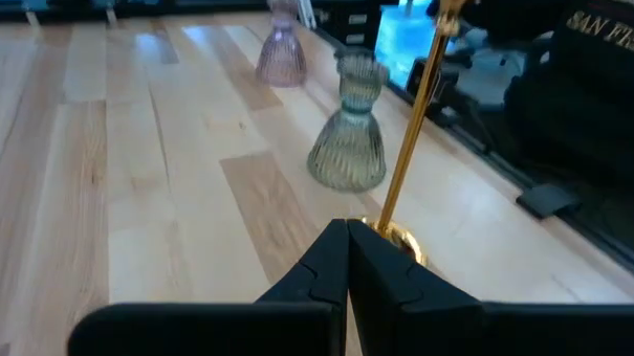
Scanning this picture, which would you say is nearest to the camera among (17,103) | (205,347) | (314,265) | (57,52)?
(205,347)

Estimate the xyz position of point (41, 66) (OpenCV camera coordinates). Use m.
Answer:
(-0.347, -0.141, 0.422)

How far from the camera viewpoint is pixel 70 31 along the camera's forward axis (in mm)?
519

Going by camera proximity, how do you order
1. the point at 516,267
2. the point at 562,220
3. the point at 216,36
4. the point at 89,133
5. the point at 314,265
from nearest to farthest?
the point at 314,265 → the point at 516,267 → the point at 562,220 → the point at 89,133 → the point at 216,36

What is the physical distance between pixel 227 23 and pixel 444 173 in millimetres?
489

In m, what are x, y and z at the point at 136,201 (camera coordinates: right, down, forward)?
(-0.138, 0.018, 0.258)

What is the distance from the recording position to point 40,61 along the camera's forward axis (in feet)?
1.42

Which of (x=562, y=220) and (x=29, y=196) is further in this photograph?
(x=562, y=220)

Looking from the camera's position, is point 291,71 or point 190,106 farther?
point 291,71

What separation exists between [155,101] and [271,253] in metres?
0.25

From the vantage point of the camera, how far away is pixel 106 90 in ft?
1.27

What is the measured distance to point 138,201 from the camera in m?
0.26

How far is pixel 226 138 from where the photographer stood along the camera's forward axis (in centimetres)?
33.2

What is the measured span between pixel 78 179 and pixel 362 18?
67.9 cm

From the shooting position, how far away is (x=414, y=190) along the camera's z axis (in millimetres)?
295

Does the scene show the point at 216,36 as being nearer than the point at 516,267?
No

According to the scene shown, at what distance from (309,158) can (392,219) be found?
0.09 meters

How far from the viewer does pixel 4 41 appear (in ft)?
1.54

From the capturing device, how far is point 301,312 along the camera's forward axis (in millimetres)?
35

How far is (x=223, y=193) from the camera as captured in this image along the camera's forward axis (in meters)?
0.27

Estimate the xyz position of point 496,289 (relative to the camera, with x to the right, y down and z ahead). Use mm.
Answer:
(119, 74, 224)

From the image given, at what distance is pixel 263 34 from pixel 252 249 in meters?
0.46

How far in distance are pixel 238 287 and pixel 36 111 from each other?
0.997 ft
